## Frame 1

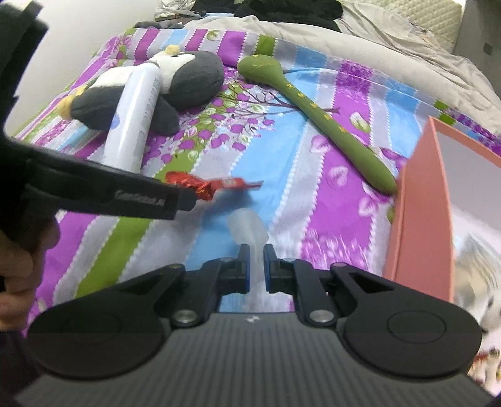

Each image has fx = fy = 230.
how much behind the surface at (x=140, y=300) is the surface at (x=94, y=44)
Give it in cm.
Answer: 85.3 cm
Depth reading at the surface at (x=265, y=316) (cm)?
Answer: 6.3 cm
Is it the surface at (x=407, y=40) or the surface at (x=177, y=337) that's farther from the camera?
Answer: the surface at (x=407, y=40)
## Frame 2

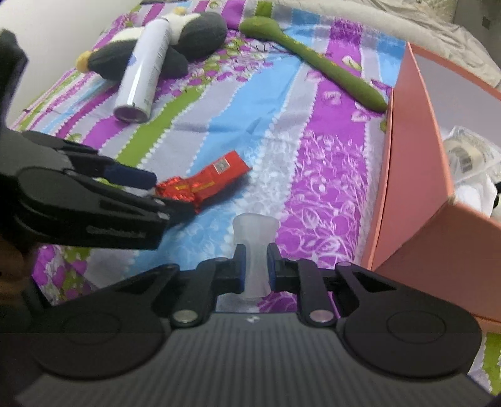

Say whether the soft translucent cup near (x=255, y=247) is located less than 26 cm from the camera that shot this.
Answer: yep
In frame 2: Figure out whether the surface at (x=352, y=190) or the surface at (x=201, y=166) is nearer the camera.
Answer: the surface at (x=352, y=190)
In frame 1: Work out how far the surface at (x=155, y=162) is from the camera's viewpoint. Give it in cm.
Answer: 33.1 cm
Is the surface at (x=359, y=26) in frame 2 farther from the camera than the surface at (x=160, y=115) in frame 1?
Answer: yep
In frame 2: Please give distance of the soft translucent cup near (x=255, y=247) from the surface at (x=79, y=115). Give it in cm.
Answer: 40.4 cm
